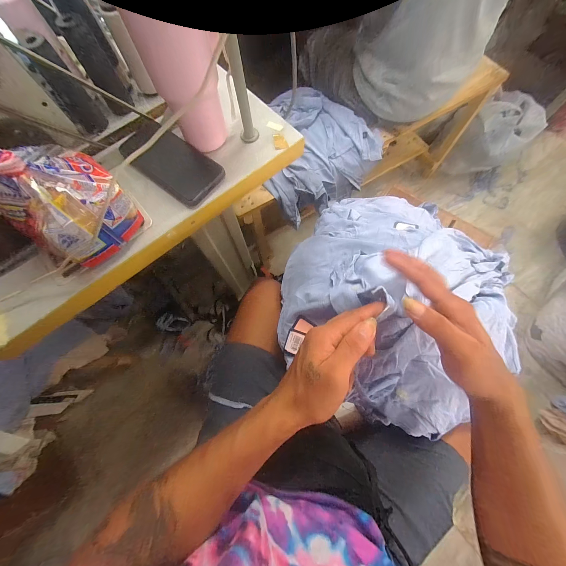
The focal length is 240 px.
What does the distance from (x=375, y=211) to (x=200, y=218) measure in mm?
359

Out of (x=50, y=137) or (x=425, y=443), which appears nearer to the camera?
(x=50, y=137)

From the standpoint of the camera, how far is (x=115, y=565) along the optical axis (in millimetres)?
199

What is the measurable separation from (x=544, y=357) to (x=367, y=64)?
125.4 centimetres

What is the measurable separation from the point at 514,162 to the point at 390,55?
1.063 metres

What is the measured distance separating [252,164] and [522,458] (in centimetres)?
47.5

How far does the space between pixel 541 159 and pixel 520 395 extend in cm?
173.4

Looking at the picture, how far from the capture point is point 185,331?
977mm

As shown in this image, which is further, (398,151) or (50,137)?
(398,151)

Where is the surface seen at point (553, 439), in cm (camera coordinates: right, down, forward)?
(91.5, 53.0, 81.6)

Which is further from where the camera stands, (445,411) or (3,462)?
(3,462)

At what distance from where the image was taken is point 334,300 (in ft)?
1.161

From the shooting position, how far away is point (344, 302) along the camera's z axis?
34.6 cm

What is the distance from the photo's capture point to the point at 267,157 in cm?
38.9

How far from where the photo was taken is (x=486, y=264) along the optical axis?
0.477 metres

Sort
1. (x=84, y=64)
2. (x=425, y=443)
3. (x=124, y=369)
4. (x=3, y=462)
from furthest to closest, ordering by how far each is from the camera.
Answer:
(x=124, y=369), (x=3, y=462), (x=425, y=443), (x=84, y=64)

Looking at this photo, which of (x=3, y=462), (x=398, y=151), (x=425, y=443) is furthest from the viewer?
(x=398, y=151)

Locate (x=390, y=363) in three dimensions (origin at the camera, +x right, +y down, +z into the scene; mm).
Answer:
(161, 121, 362)

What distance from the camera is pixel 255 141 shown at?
396 millimetres

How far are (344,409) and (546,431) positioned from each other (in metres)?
0.915

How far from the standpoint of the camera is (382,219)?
0.501 meters

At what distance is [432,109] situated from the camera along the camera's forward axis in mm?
728

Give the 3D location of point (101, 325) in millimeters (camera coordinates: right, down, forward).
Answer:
(-588, 139, 782)
